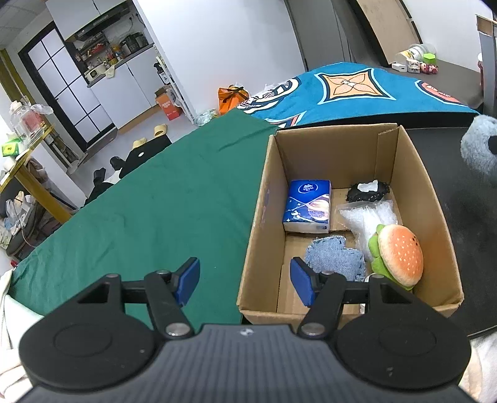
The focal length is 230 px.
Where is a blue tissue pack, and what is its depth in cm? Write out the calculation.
Pixel: (307, 206)
Opposite edges: (285, 205), (330, 206)
Size in pixels = √((330 - 285)² + (206 - 205)²) = 45 px
True size ≈ 5.2 cm
Depth = focal length · true size / size in pixels = 230 · 5.2 / 45 = 26.6 cm
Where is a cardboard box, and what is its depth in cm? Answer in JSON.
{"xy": [264, 198], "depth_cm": 19.9}
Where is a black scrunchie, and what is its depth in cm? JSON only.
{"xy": [368, 191], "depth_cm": 23.7}
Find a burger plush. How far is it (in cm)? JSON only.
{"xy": [401, 256], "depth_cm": 14.9}
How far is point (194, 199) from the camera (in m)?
0.405
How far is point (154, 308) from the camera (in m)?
0.068
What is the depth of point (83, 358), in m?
0.038
